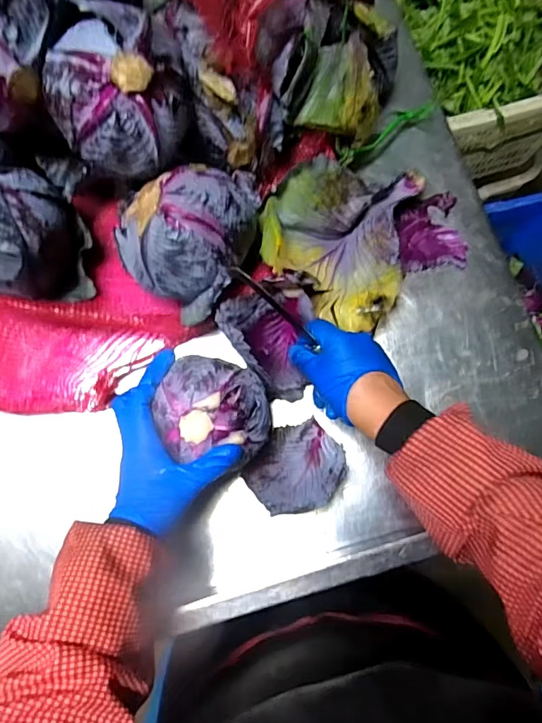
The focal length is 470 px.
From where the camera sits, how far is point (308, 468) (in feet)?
1.569

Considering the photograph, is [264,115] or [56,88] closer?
[56,88]

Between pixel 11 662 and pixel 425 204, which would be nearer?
pixel 11 662

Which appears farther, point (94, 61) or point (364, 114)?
point (364, 114)

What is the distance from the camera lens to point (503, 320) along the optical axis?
0.492 meters

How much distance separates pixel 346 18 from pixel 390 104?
13.6cm

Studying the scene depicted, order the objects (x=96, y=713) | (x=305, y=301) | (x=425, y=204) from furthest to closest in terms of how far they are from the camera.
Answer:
(x=425, y=204), (x=305, y=301), (x=96, y=713)

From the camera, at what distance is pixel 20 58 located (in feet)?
1.239

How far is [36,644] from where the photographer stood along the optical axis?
0.316m

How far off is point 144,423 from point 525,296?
3.425 feet

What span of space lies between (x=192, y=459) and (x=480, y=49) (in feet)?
2.937

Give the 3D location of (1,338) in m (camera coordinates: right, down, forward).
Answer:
(-0.296, -0.025, 0.515)

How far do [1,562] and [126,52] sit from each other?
49.4cm

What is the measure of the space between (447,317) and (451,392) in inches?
3.13

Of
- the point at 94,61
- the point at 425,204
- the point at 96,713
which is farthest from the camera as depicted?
the point at 425,204

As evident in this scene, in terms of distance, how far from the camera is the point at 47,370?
51.3cm

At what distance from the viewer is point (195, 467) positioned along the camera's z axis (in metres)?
0.393

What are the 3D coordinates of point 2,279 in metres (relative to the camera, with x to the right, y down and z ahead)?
(-0.253, -0.077, 0.441)

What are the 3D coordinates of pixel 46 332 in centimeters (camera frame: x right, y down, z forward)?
(-24.8, -3.2, 51.8)

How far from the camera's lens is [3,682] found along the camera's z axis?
29.9 centimetres

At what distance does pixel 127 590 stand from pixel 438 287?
16.13 inches

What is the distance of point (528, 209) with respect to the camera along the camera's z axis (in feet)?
3.487

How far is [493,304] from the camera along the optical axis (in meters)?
0.498
